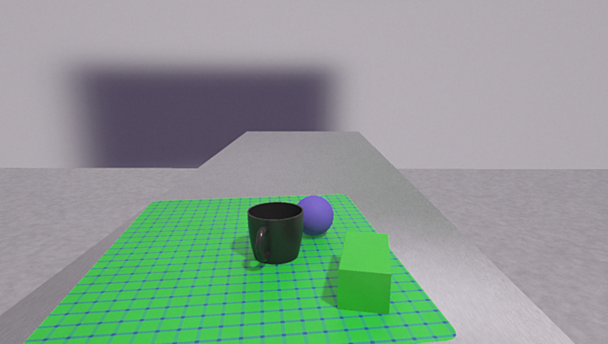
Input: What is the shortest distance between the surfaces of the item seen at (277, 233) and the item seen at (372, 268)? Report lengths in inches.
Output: 2.5 inches.
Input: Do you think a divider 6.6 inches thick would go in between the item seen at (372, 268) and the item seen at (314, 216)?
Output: No.
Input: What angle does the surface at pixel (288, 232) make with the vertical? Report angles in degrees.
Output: 3 degrees.
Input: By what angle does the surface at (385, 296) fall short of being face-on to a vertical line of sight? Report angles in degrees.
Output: 90 degrees.
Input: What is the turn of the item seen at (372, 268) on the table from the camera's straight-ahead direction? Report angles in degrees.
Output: 11 degrees.
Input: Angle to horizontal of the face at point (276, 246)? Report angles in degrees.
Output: 83 degrees.
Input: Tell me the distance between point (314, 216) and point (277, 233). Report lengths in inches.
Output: 3.9 inches.
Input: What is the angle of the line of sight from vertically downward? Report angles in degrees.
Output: 77 degrees.
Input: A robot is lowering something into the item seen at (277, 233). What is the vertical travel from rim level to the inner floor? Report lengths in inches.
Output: 2.4 inches.
